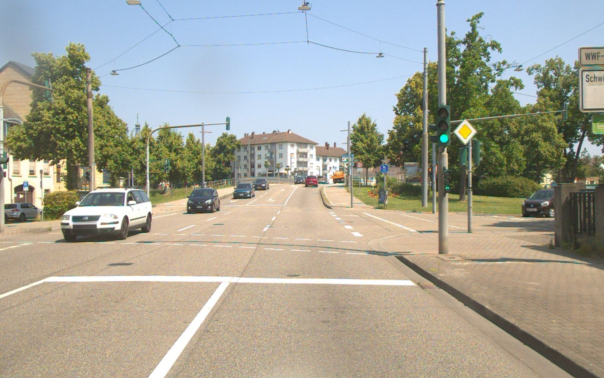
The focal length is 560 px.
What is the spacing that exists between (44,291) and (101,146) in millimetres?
35990

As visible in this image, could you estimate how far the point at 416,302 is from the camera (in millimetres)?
7700

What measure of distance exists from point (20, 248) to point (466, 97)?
44263 millimetres

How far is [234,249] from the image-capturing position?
1351 cm

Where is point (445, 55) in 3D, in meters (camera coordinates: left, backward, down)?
(-3.21, -12.56, -2.86)

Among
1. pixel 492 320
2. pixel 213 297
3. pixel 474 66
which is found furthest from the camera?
pixel 474 66

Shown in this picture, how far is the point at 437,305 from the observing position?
296 inches

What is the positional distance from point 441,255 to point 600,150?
7735cm

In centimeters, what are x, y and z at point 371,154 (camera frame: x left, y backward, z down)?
(-907, -7364, -432)

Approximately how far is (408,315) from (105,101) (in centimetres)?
4610

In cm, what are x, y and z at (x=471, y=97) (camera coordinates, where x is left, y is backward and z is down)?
(-1560, -5154, -802)

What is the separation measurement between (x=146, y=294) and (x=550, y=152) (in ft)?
239

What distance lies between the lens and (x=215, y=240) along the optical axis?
15.9m

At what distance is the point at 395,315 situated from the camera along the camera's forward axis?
268 inches

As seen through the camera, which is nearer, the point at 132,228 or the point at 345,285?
the point at 345,285

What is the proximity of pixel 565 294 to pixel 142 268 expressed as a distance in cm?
712

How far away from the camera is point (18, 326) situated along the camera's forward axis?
20.4ft

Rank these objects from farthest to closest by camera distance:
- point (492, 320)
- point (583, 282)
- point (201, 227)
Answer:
1. point (201, 227)
2. point (583, 282)
3. point (492, 320)

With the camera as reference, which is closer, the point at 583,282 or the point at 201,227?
the point at 583,282

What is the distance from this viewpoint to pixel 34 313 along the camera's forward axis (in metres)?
6.84

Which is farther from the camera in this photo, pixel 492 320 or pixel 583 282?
pixel 583 282

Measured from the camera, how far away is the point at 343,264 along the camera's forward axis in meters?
11.3

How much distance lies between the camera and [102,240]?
1666cm
